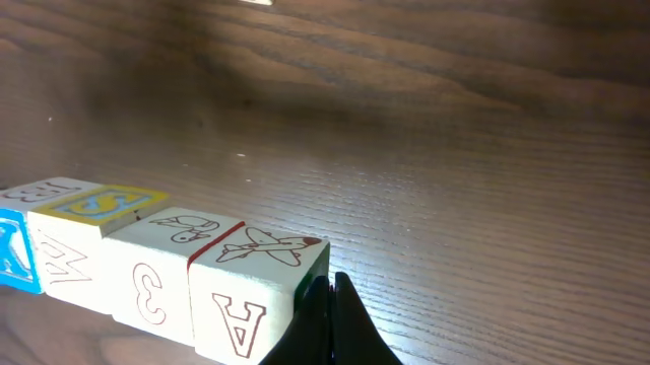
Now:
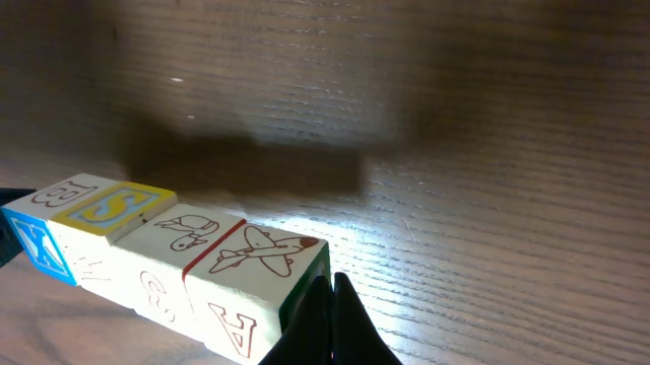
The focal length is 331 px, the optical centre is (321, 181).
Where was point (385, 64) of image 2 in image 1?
[382, 151]
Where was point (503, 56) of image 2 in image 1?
[457, 148]
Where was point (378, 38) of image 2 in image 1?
[378, 134]
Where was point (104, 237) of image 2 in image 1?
moved
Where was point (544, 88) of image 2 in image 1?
[484, 169]
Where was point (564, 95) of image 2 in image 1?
[497, 174]
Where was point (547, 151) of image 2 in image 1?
[490, 210]
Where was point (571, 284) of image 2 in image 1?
[516, 305]
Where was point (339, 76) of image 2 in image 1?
[352, 157]
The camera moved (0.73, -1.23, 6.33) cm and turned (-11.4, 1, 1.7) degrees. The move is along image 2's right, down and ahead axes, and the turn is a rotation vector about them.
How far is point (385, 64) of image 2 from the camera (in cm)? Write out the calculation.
In image 1: (382, 151)
Lens distortion: small
Without the rotation = (382, 151) rotated by (11.4, -1, -1.7) degrees = (376, 81)
Parallax in y = 81 − 64 = 17 px
Pixels from centre = 81 − 181 = -100 px
Depth = (focal length × move down − pixels from centre × move ahead) / parallax = (331 × (-1.23) − (-100) × 6.33) / 17 = (-407.13 − (-633)) / 17 = 225.87 / 17 = 13.3 cm
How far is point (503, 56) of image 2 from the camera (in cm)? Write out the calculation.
In image 1: (457, 148)
Lens distortion: small
Without the rotation = (457, 148) rotated by (11.4, -1, -1.7) degrees = (454, 76)
Parallax in x = 454 − 503 = -49 px
Pixels from centre = 454 − 321 = 133 px
Depth = (focal length × move right − pixels from centre × move ahead) / parallax = (331 × 0.73 − 133 × 6.33) / (-49) = (241.63 − 841.89) / (-49) = -600.26 / (-49) = 12.3 cm
